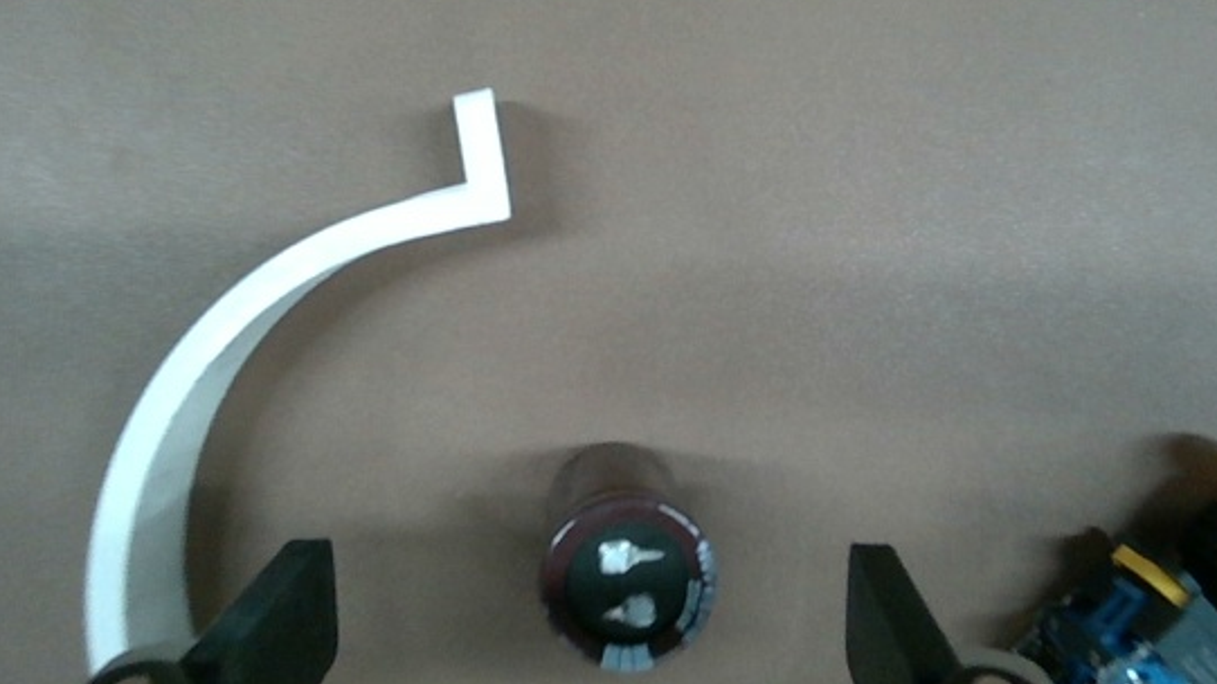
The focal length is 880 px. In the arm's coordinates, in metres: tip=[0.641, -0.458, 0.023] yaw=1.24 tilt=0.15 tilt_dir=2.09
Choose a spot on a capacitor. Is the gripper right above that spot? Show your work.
Capacitor: pixel (628, 583)
Going straight down, the gripper lands at: (591, 593)
Error right in the image ≈ 0.007 m
Error up in the image ≈ 0.009 m
Image right, in the arm's axes = (cos(yaw), sin(yaw)) = (cos(1.24), sin(1.24)) = (0.325, 0.946)
Image up, in the arm's axes = (-sin(yaw), cos(yaw)) = (-0.946, 0.325)
Move = error right · image right + error up · image up = 0.007 · (0.325, 0.946) + 0.009 · (-0.946, 0.325) = (-0.006, 0.010) m
Target = tip + move = (0.641, -0.458) + (-0.006, 0.010) = (0.635, -0.448) m
Distance to move = √((-0.006)² + 0.010²) = 0.012 m
Lined up (within 0.02 m)? 0.012 < 0.02, so yes
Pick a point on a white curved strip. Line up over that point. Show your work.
White curved strip: pixel (214, 367)
Going straight down, the gripper lands at: (591, 593)
Error right in the image ≈ -0.069 m
Error up in the image ≈ 0.045 m
Image right, in the arm's axes = (cos(yaw), sin(yaw)) = (cos(1.24), sin(1.24)) = (0.325, 0.946)
Image up, in the arm's axes = (-sin(yaw), cos(yaw)) = (-0.946, 0.325)
Move = error right · image right + error up · image up = -0.069 · (0.325, 0.946) + 0.045 · (-0.946, 0.325) = (-0.065, -0.051) m
Target = tip + move = (0.641, -0.458) + (-0.065, -0.051) = (0.576, -0.509) m
Distance to move = √((-0.065)² + (-0.051)²) = 0.083 m
Lined up to begin with (within 0.02 m)? 0.083 ≥ 0.02, so no
